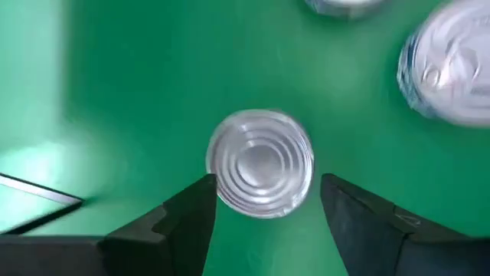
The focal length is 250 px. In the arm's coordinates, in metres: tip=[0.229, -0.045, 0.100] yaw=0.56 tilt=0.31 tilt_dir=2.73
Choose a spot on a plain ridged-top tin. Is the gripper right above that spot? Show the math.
Plain ridged-top tin: at (260, 162)
Going straight down, the gripper lands at: (279, 156)
Error right in the image: about -0.015 m
Error up in the image: about -0.005 m
Image right, in the arm's axes = (cos(yaw), sin(yaw)) = (cos(0.56), sin(0.56)) = (0.847, 0.531)
Image up, in the arm's axes = (-sin(yaw), cos(yaw)) = (-0.531, 0.847)
Move = error right * image right + error up * image up = -0.015 * (0.847, 0.531) + (-0.005) * (-0.531, 0.847) = (-0.010, -0.012) m
Goal = tip + move = (0.229, -0.045) + (-0.010, -0.012) = (0.219, -0.057) m
Distance to move = sqrt((-0.010)^2 + (-0.012)^2) = 0.016 m
Lined up (within 0.02 m)? 0.016 < 0.02, so yes
